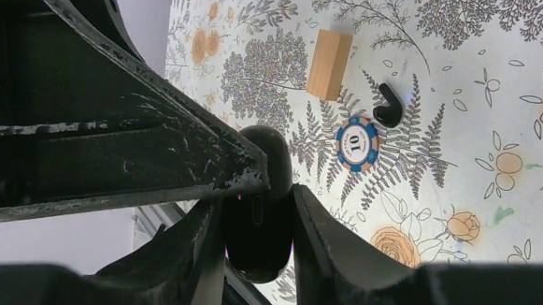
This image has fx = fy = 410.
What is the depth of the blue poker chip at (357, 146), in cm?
29.6
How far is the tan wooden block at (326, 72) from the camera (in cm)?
29.5
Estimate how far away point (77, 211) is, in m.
0.110
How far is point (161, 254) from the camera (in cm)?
8.5
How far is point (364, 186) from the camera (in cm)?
28.8
